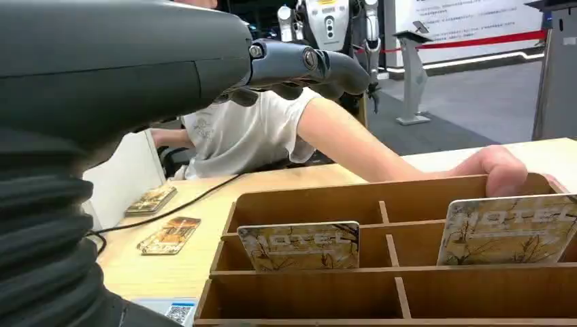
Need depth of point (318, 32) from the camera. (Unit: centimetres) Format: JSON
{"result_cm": 155.3}
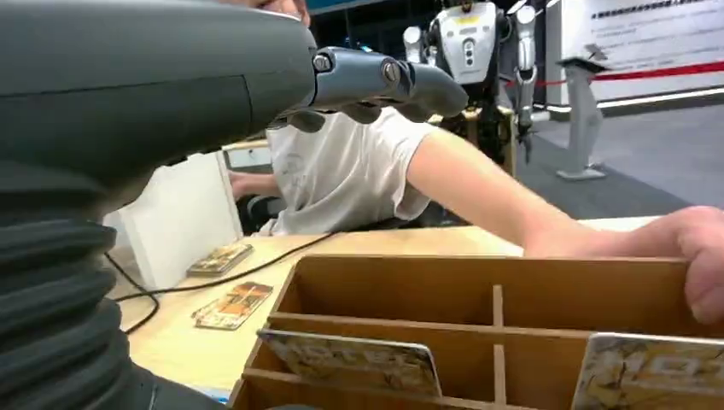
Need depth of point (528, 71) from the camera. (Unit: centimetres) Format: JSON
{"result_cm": 157.5}
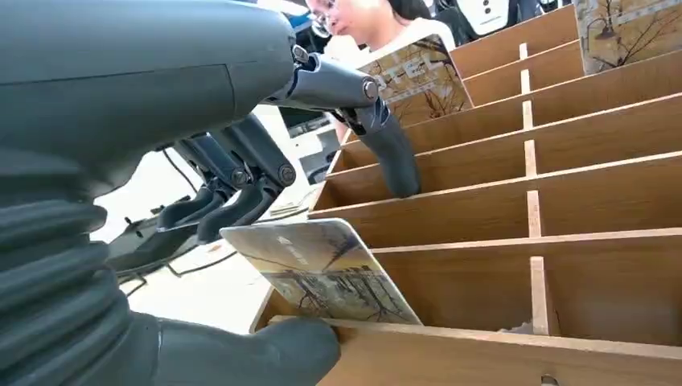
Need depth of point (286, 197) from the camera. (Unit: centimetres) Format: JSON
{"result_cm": 57.7}
